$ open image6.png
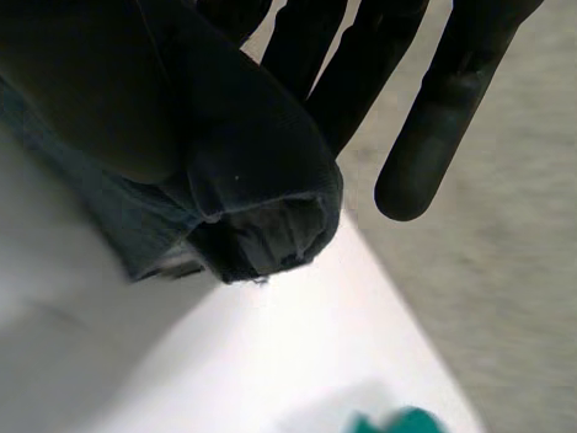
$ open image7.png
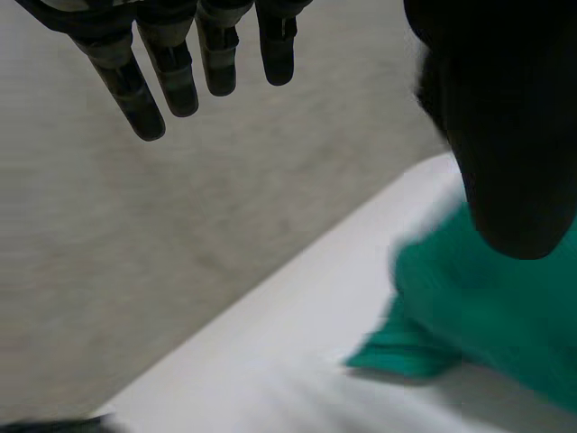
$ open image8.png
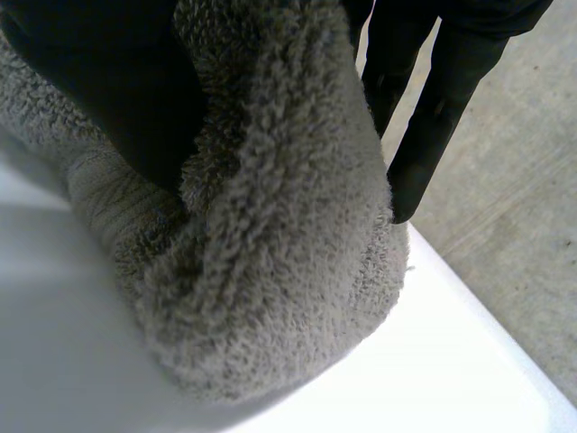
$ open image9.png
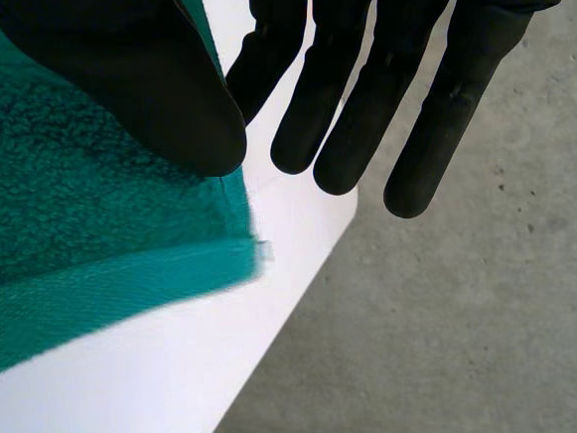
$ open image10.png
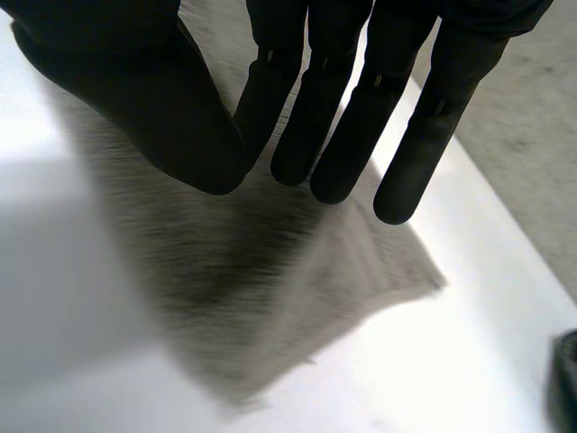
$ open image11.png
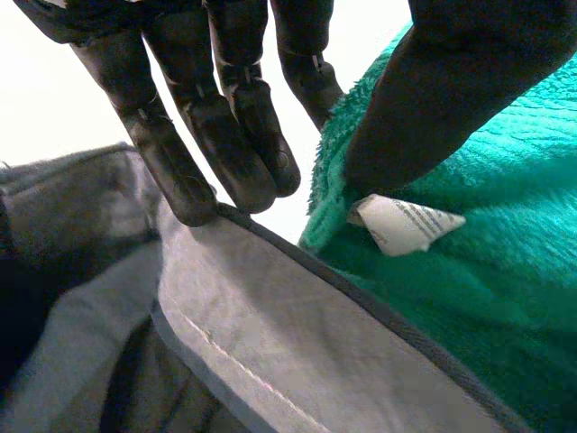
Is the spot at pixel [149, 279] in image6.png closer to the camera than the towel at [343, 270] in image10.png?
No.
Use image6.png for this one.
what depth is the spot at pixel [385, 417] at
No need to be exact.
51 centimeters.
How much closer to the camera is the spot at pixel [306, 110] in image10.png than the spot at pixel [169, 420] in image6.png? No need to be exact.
18 centimeters.
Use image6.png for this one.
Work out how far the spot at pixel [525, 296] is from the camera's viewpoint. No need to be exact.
65 centimeters.
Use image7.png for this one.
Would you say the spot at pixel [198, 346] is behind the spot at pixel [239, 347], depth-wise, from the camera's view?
Yes.
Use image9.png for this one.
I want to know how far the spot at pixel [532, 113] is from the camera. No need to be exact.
51 centimeters.
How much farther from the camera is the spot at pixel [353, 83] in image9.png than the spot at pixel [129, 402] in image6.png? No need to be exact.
29 centimeters.
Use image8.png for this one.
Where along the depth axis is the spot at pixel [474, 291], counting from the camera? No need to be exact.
58 centimeters.
